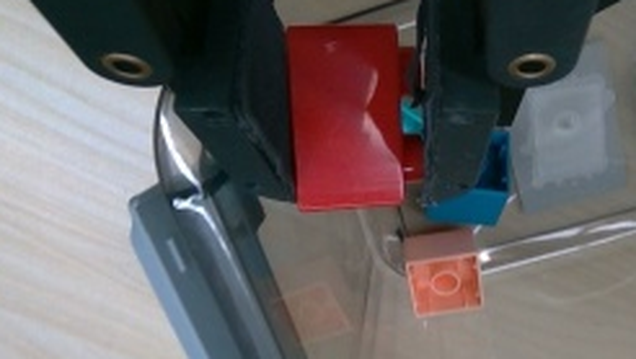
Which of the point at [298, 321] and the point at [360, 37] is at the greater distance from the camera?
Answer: point at [298, 321]
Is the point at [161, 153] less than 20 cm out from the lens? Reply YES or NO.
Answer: YES
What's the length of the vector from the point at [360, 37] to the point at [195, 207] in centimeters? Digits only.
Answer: 5.6
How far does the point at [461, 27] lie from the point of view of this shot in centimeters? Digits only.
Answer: 7.6
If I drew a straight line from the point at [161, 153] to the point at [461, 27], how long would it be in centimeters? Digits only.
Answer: 7.4
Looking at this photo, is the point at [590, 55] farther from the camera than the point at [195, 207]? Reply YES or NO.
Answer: YES
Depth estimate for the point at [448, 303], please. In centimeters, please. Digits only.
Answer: 24.6
